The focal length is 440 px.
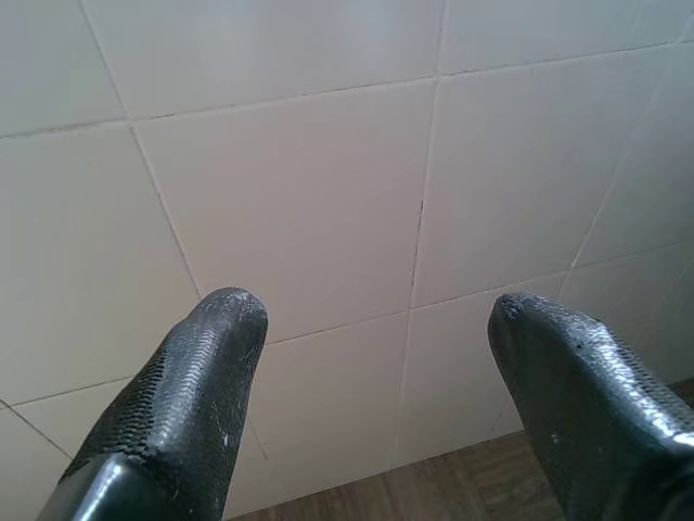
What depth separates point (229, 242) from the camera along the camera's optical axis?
1.094 ft

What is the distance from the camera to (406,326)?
47.5 centimetres

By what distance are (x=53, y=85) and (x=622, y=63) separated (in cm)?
36.5

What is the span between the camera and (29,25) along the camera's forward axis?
0.208m

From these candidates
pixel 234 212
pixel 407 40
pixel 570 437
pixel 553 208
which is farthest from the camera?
pixel 553 208

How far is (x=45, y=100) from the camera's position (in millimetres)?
232

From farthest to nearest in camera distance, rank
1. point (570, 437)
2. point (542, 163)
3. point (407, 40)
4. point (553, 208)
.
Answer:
point (553, 208) → point (542, 163) → point (407, 40) → point (570, 437)

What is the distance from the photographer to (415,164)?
0.329 metres

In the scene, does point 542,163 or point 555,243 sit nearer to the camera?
point 542,163

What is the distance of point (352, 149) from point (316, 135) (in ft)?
0.097

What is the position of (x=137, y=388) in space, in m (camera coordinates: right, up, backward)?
(-0.031, -0.018, -0.063)

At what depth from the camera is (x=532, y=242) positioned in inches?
17.07

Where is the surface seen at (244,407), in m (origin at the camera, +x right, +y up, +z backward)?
(-0.020, -0.028, -0.084)

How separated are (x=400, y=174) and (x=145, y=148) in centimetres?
17.4

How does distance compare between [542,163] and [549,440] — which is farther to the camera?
[542,163]

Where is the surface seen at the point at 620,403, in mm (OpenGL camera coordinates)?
(38, -20, -61)

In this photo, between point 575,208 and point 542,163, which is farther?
point 575,208

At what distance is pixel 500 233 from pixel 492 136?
4.40 inches

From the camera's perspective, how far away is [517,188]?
37.5cm

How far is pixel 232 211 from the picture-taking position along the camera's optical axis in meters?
0.314

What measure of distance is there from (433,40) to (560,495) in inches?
10.13

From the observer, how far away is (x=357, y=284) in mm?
408

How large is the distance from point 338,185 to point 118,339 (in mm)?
230
